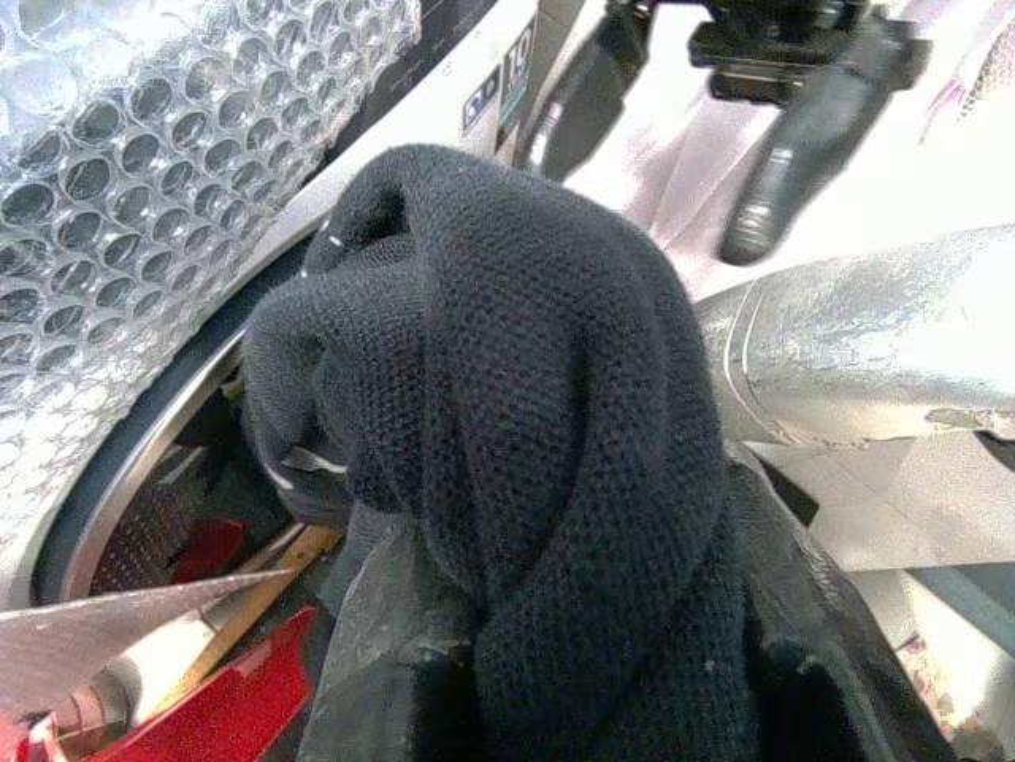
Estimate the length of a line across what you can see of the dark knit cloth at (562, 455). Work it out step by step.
Real span: about 3.9 cm
Edges: (351, 487), (717, 432)
Span in the image = sqrt((717 - 351)^2 + (487 - 432)^2) = 370 px
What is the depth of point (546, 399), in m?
0.058
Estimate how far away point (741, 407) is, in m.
0.334
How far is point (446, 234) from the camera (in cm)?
6.4
